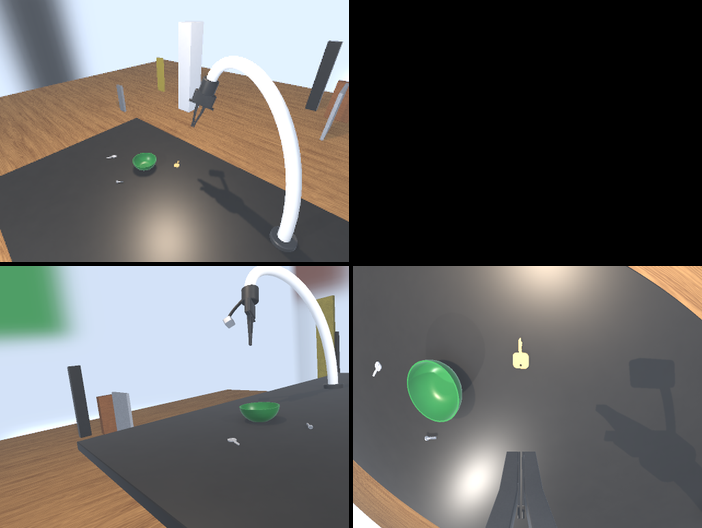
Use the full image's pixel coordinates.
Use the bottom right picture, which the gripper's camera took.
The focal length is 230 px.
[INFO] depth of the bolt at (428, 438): 509 millimetres
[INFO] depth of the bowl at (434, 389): 446 millimetres
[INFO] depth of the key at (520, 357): 370 millimetres
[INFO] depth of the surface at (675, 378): 313 millimetres
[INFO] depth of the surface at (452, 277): 344 millimetres
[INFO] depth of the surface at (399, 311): 399 millimetres
